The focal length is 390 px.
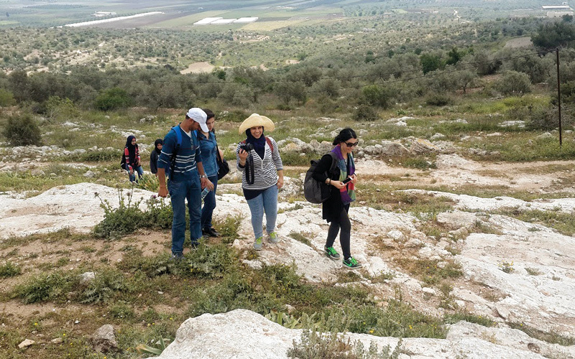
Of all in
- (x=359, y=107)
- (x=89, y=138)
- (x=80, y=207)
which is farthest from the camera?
(x=359, y=107)

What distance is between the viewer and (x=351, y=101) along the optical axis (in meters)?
27.6

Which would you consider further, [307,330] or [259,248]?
[259,248]

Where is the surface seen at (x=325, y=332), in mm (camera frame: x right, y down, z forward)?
(312, 1238, 3152)

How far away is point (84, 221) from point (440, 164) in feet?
36.3

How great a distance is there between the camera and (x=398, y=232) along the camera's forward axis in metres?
6.68

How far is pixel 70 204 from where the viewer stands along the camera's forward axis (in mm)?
7004

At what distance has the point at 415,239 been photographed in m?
6.45

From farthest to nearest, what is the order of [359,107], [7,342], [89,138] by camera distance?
1. [359,107]
2. [89,138]
3. [7,342]

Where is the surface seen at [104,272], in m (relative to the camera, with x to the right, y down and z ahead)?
(-2.12, 1.08, 4.50)

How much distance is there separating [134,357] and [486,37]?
62.9 m

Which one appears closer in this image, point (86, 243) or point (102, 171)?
point (86, 243)

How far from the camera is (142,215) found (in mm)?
6027

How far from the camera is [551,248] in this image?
623cm

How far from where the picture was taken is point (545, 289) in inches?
196

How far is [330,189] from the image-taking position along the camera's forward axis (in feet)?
16.1

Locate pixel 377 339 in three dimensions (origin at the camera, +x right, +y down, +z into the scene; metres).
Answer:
(0.75, 1.34, 3.25)

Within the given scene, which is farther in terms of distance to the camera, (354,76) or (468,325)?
(354,76)

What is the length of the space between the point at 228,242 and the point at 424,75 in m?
30.7

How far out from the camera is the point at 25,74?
29766mm

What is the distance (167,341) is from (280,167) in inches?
103

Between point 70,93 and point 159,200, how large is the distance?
2840 centimetres

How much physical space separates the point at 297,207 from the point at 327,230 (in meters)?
1.24
